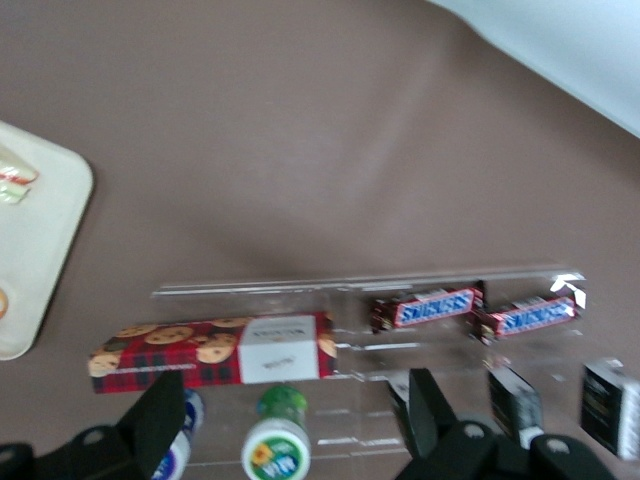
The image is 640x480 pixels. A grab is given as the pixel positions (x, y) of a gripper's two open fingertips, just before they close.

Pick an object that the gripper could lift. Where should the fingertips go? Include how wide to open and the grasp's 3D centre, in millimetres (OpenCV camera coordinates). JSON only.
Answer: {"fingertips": [[465, 341], [482, 271]], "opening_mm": 88, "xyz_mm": [182, 81, 469]}

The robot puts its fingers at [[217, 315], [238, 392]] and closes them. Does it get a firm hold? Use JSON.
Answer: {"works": true}

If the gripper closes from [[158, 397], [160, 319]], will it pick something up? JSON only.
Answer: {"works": false, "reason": "off_balance"}

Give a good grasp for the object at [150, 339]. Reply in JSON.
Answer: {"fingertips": [[211, 393], [217, 315]]}

